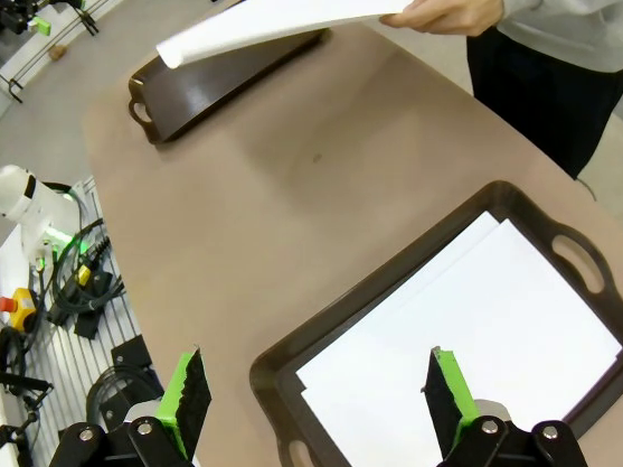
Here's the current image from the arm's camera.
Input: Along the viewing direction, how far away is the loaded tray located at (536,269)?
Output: 41.5 cm.
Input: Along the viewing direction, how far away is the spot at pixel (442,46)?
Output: 176.5 cm.
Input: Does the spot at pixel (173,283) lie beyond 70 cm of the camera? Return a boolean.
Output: False
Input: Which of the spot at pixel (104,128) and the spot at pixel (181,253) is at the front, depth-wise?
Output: The spot at pixel (181,253).
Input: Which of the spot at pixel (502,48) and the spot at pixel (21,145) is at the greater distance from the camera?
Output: The spot at pixel (21,145).
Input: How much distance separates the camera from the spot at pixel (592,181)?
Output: 123.4 cm.
